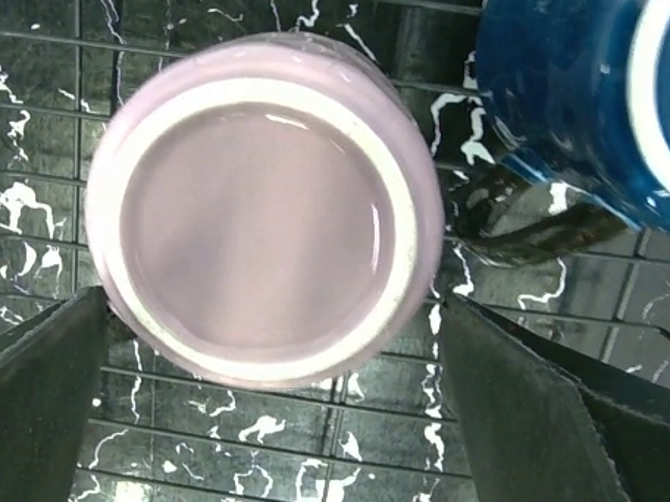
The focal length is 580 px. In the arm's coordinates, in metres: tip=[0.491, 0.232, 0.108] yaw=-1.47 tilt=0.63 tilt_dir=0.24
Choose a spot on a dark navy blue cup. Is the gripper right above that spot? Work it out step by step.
Dark navy blue cup: at (609, 47)
Going straight down, the gripper lands at: (269, 304)
Gap right in the image ≈ 0.069 m
Gap up in the image ≈ 0.062 m
Image right, in the arm's axes = (cos(yaw), sin(yaw)) = (cos(-1.47), sin(-1.47)) = (0.101, -0.995)
Image up, in the arm's axes = (-sin(yaw), cos(yaw)) = (0.995, 0.101)
Move = gap right × image right + gap up × image up = 0.069 × (0.101, -0.995) + 0.062 × (0.995, 0.101) = (0.069, -0.062) m
Target = tip + move = (0.491, 0.232) + (0.069, -0.062) = (0.560, 0.170) m
Length of the move = √(0.069² + (-0.062)²) = 0.093 m
Lined up (within 0.02 m)? 0.093 ≥ 0.02, so no
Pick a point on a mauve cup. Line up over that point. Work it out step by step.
Mauve cup: at (265, 207)
Going straight down, the gripper lands at: (269, 304)
Gap right in the image ≈ 0.001 m
Gap up in the image ≈ 0.029 m
Image right, in the arm's axes = (cos(yaw), sin(yaw)) = (cos(-1.47), sin(-1.47)) = (0.101, -0.995)
Image up, in the arm's axes = (-sin(yaw), cos(yaw)) = (0.995, 0.101)
Move = gap right × image right + gap up × image up = 0.001 × (0.101, -0.995) + 0.029 × (0.995, 0.101) = (0.029, 0.002) m
Target = tip + move = (0.491, 0.232) + (0.029, 0.002) = (0.520, 0.234) m
Length of the move = √(0.029² + 0.002²) = 0.029 m
Lined up before the move (within 0.02 m)? 0.029 ≥ 0.02, so no
